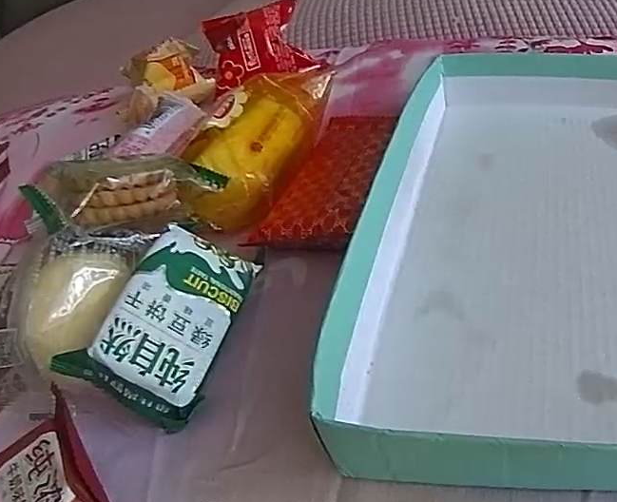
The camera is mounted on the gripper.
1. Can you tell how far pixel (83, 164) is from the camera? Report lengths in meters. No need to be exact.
Roughly 0.23 m.
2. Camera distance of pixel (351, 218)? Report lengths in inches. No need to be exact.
About 9 in from the camera.
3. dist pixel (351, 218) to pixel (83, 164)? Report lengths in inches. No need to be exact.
approx 5 in
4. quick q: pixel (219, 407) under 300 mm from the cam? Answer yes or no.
Yes.
